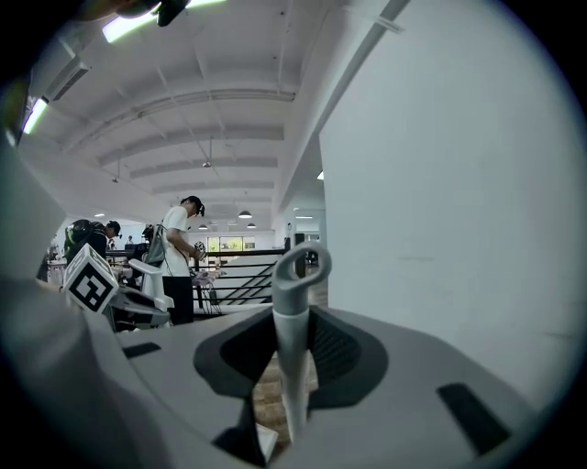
How far into the scene is pixel (299, 170), counting from the camera in cm? Leave out the unit.
175.9
Of the two, pixel (249, 132) and pixel (392, 226), which is closest to the camera?
pixel (392, 226)
Camera distance of pixel (406, 190) in cm? Leave out the unit.
39.0
Estimate the distance between the camera and pixel (360, 289). Measure in cm. Leave out the unit.
67.0
whats closer to the camera pixel (174, 258) or pixel (316, 139)
pixel (174, 258)
Please give distance of pixel (360, 289) from pixel (174, 258). Measure in cm. Leave out the unit.
134.1
